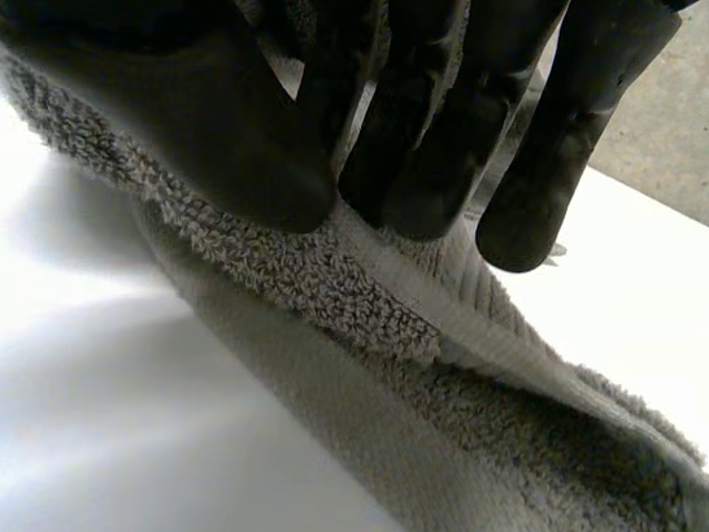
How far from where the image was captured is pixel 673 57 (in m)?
0.565

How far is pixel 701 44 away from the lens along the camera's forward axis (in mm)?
545

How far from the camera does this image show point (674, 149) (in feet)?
1.877

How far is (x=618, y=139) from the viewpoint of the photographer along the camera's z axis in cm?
61.3
